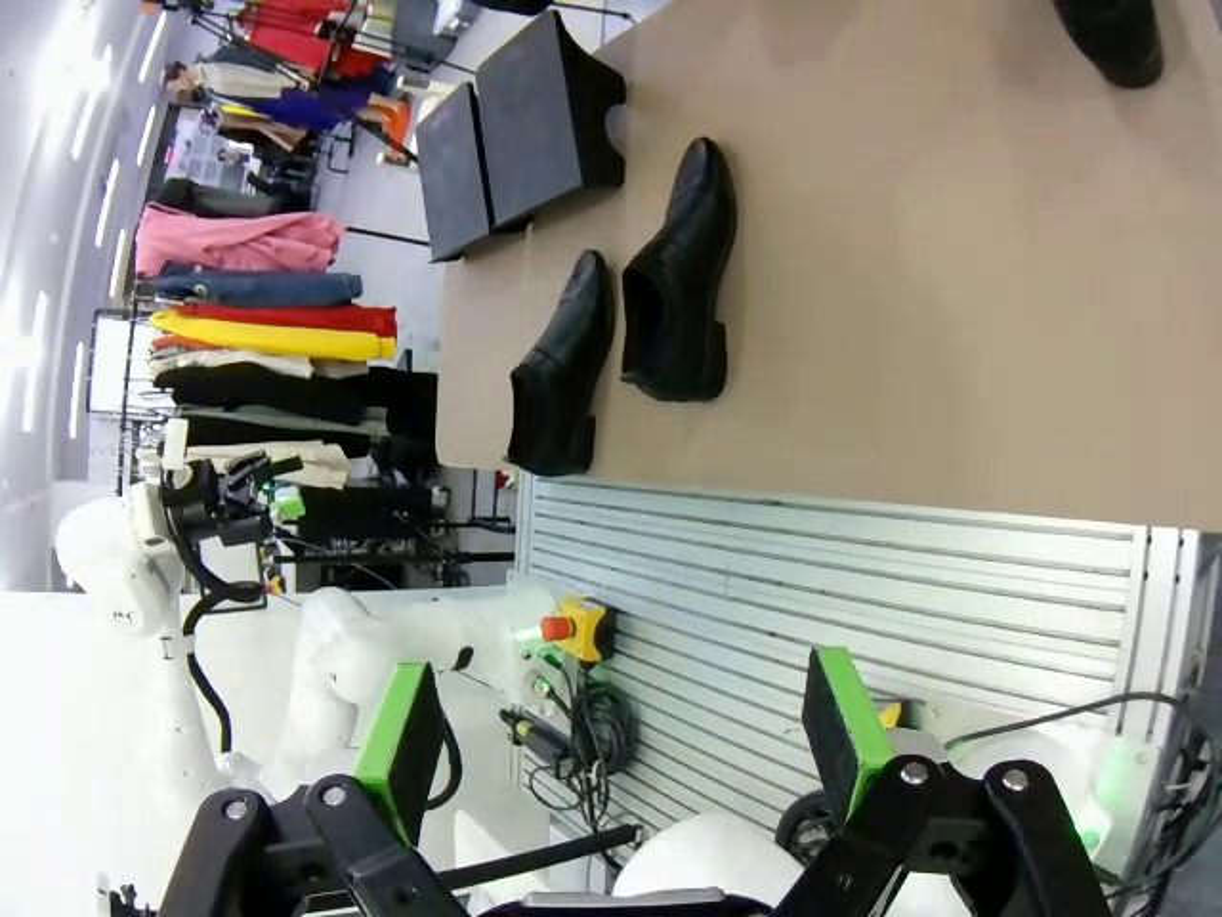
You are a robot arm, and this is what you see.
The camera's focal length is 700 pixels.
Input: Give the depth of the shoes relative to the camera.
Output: 78.6cm
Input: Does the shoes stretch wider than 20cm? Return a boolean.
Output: false
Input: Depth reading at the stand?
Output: 82.2cm
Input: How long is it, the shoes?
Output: 26.6cm
